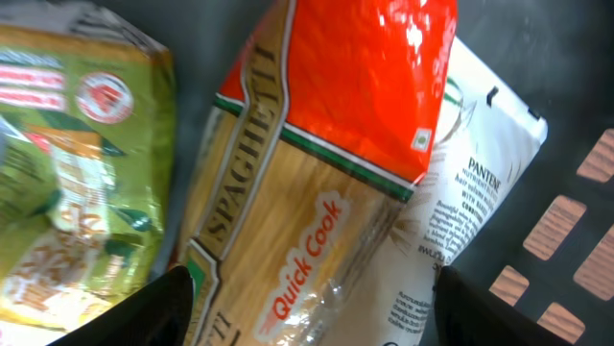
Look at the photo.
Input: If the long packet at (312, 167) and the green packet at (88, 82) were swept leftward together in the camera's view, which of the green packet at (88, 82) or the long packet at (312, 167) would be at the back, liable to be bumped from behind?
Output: The long packet.
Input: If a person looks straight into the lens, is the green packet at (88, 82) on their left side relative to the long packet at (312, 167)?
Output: No.
